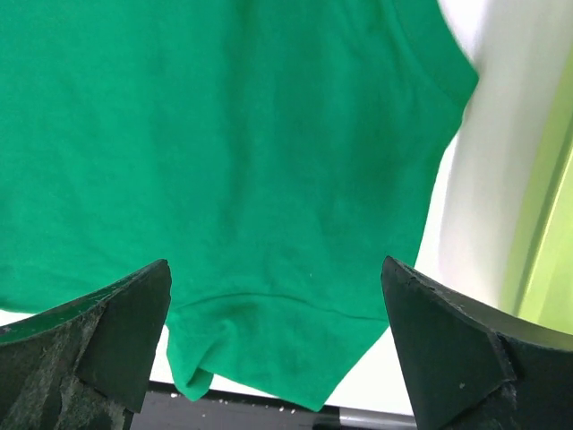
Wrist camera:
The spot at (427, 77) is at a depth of 0.194 metres.
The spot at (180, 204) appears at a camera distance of 0.253 metres.
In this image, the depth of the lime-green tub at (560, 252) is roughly 0.206 metres.
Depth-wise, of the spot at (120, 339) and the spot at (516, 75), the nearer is the spot at (120, 339).
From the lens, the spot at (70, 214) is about 0.277 metres away.
